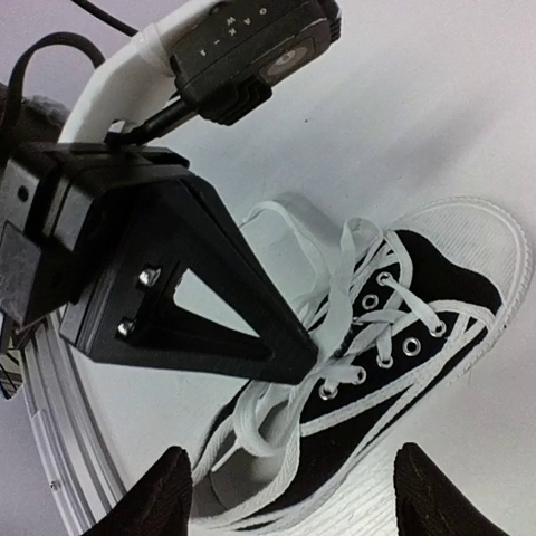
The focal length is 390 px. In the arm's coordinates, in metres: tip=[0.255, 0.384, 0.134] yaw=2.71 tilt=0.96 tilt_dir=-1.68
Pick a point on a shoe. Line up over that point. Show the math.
Shoe: pixel (414, 298)
Spot straight below the gripper: (392, 442)
Gap right in the image ≈ 0.025 m
Gap up in the image ≈ 0.069 m
Image right, in the arm's axes = (cos(yaw), sin(yaw)) = (cos(2.71), sin(2.71)) = (-0.908, 0.418)
Image up, in the arm's axes = (-sin(yaw), cos(yaw)) = (-0.418, -0.908)
Move = gap right × image right + gap up × image up = 0.025 × (-0.908, 0.418) + 0.069 × (-0.418, -0.908) = (-0.052, -0.052) m
New position = tip + move = (0.255, 0.384) + (-0.052, -0.052) = (0.203, 0.332) m
Length of the move = √((-0.052)² + (-0.052)²) = 0.074 m
Lined up before moving (within 0.02 m)? 0.074 ≥ 0.02, so no
